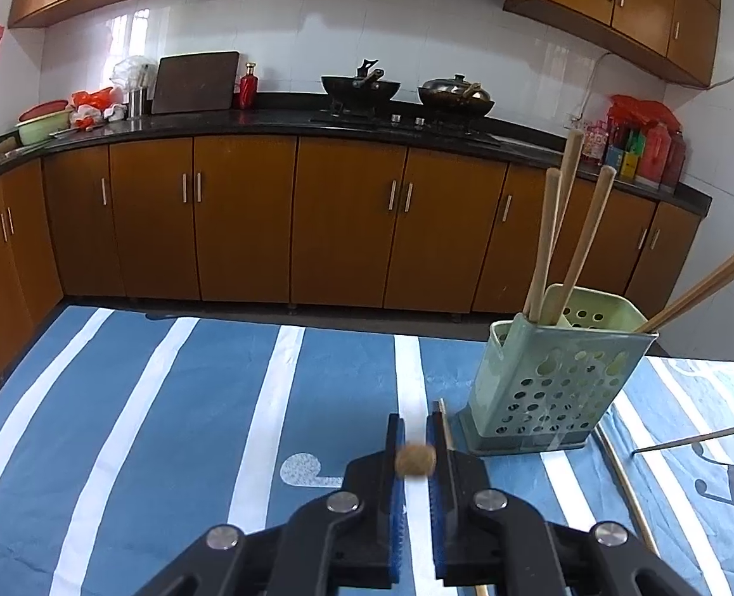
Is pixel (x=217, y=265) or pixel (x=180, y=337) the nearer one? Reply in plain English.
Pixel (x=180, y=337), it seems.
Measure how far pixel (x=411, y=106) and pixel (x=367, y=35) are from each other. Report lengths in metres. Reply in plain English.
It comes to 0.45 metres.
In three-dimensional space, how far apart are pixel (x=279, y=141) and pixel (x=492, y=311) (metres)? Reply in plain English.
Somewhere around 1.13 metres.
Find the depth of pixel (x=367, y=35). Report lengths in metres. Reply in plain English.
The camera is 1.54 metres from pixel (x=367, y=35).
Estimate the camera's range to pixel (x=166, y=426). Report lengths in metres. Reply in plain English.
That's 0.30 metres.
Pixel (x=279, y=141) vs pixel (x=492, y=311): is the first one farther from the camera? Reply YES or NO.
NO
For this image, determine the depth of pixel (x=411, y=106). Report lengths in metres. Reply in plain English.
I'd say 1.56 metres.
